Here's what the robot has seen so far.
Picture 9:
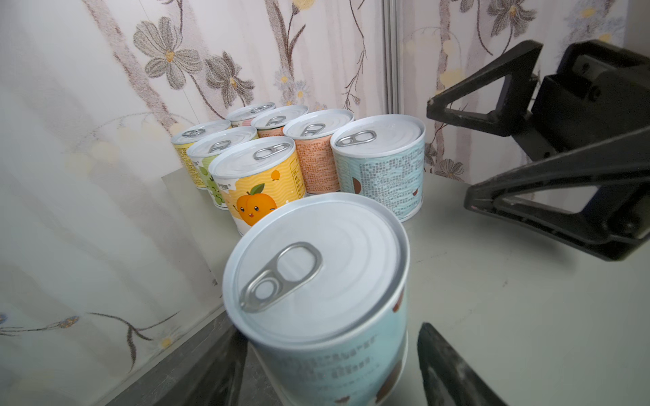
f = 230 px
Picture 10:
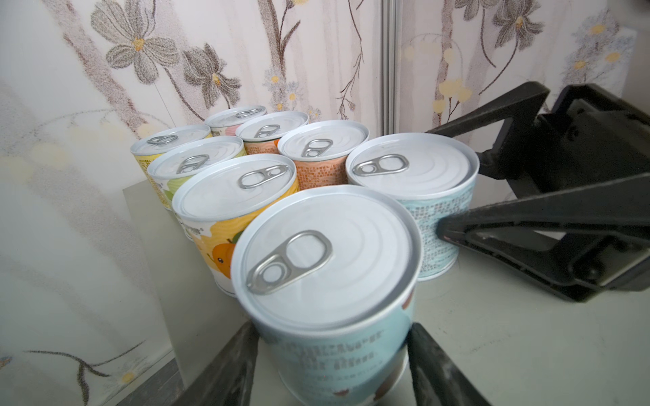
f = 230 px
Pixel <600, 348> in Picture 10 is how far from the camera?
10.3 cm
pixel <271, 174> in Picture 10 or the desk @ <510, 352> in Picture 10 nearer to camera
the desk @ <510, 352> in Picture 10
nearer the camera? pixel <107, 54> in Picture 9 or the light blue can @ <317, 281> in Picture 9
the light blue can @ <317, 281> in Picture 9
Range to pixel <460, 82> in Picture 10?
60.2 cm
